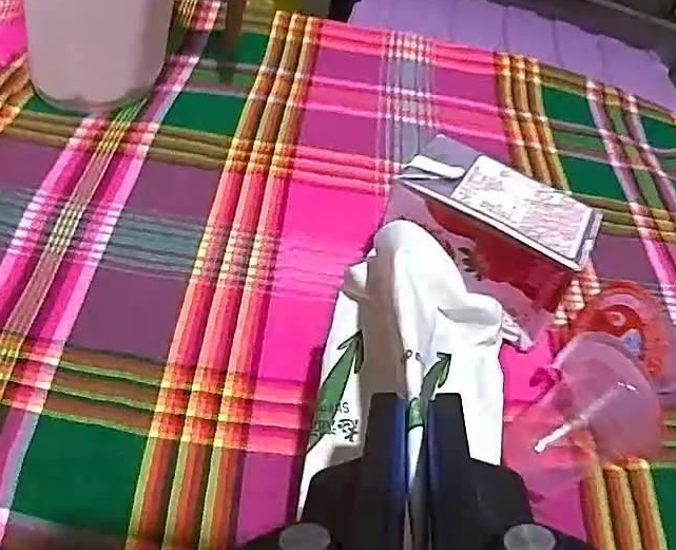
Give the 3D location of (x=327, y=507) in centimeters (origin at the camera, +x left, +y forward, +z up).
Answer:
(0.2, 9.1, -3.4)

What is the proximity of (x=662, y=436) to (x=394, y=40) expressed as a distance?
11.39 inches

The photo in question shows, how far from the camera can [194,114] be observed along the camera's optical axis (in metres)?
0.313

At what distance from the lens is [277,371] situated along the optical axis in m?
0.218

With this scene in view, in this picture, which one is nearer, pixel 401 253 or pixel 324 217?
pixel 401 253

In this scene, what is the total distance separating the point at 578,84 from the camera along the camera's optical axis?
15.69 inches

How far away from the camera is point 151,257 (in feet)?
0.800

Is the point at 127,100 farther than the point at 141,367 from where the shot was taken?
Yes

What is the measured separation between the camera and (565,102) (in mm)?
386

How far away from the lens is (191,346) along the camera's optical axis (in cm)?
21.9

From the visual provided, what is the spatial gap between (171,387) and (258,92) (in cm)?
18.8

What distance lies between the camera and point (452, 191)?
8.64 inches

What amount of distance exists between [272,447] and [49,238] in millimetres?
123

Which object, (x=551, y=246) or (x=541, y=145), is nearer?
(x=551, y=246)

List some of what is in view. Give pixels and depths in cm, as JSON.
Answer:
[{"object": "white printed bag", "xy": [408, 337], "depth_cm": 13.2}]

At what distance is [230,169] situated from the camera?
28.9cm

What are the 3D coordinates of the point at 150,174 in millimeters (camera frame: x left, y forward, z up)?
(84, 277, 43)

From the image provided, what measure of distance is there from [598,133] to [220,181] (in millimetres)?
236
